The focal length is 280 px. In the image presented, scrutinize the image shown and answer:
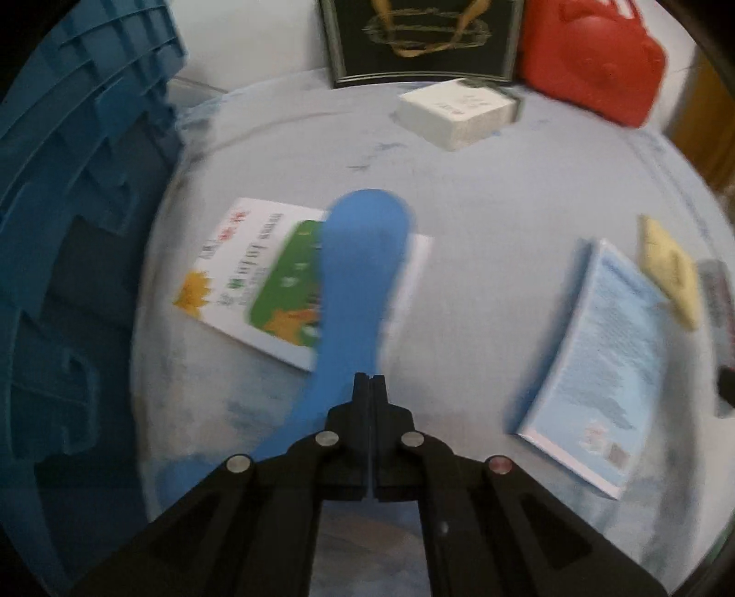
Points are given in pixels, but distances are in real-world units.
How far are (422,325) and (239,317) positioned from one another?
0.11 m

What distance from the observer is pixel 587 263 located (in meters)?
0.17

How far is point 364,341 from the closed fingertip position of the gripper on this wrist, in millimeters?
24

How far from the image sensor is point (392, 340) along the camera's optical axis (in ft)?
0.53

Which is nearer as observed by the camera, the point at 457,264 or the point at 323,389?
the point at 323,389

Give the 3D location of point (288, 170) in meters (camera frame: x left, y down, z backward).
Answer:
(0.071, -0.124, -0.226)

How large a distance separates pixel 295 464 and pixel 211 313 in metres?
0.14

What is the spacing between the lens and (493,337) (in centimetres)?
15.6

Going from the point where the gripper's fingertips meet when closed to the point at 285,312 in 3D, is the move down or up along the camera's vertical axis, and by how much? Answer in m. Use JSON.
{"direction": "up", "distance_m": 0.032}

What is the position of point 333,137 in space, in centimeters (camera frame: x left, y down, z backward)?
(3.2, -16.7, -24.0)

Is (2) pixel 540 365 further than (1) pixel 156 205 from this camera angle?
No

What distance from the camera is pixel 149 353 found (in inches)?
6.66

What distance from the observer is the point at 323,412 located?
129 mm

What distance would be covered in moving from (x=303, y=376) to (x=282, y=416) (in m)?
0.03

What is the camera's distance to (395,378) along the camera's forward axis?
153mm

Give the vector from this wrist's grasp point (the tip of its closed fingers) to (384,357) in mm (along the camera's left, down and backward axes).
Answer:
(-10, -7, -27)

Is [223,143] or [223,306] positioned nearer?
[223,306]

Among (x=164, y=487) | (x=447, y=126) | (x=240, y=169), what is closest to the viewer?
(x=164, y=487)

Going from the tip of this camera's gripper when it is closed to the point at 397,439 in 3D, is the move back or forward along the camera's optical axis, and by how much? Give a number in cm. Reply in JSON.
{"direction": "back", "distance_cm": 5.0}

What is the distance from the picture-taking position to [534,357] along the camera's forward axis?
0.488ft

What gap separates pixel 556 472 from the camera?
11.9 cm

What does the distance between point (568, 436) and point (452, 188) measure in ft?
0.63

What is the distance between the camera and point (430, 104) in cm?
20.3

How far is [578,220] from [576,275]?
0.06 metres

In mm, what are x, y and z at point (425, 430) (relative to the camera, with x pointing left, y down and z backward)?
(-31, 66, -141)

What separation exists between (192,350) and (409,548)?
187 millimetres

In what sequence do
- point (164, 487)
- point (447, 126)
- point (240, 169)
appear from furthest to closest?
point (240, 169) → point (447, 126) → point (164, 487)
